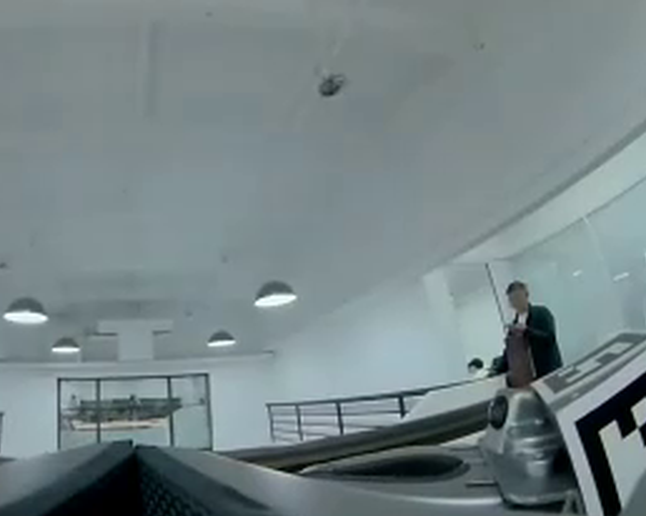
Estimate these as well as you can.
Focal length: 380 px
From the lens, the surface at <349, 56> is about 10.4 ft away.
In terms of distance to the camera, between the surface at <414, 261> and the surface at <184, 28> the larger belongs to the surface at <414, 261>.
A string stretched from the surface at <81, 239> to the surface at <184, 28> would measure 10.9 ft.
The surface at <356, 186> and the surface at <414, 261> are 3.8 ft apart.
